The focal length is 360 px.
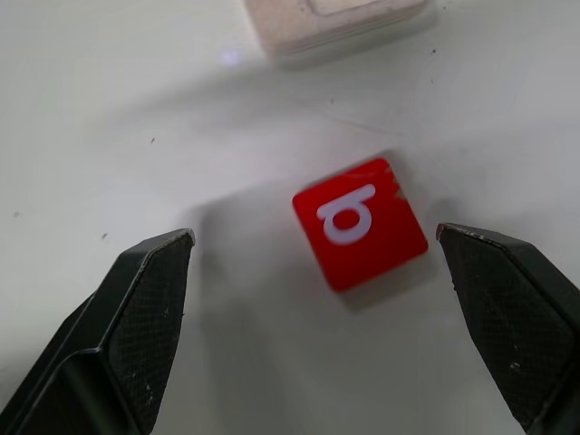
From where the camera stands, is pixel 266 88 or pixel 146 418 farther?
pixel 266 88

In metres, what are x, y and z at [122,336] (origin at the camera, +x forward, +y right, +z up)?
(0.061, -0.028, -0.021)

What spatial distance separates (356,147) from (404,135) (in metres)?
0.018

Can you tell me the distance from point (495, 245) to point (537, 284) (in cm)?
1.2

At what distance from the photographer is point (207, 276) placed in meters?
0.117

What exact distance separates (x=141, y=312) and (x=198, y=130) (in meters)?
0.074

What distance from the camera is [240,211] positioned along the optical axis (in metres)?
0.121

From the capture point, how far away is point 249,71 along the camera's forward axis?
0.127 metres

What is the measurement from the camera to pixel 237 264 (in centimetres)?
11.8

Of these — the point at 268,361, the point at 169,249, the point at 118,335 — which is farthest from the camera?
the point at 268,361

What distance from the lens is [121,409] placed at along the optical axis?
0.061 m

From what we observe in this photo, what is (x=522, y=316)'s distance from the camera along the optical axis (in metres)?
0.068

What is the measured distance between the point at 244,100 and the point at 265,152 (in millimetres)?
21

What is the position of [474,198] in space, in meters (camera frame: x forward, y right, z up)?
(0.121, 0.065, 0.007)

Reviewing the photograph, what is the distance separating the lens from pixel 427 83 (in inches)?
5.03

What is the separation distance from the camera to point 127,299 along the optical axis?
6.4 centimetres

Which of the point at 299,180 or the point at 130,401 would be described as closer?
the point at 130,401

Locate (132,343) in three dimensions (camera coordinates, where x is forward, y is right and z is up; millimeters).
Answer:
(64, -28, -23)

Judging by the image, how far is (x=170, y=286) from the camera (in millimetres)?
84

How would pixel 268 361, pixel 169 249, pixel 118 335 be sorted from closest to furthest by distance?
pixel 118 335, pixel 169 249, pixel 268 361

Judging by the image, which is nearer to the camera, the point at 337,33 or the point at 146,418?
the point at 146,418

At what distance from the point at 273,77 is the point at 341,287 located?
0.076m

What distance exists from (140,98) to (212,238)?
57mm
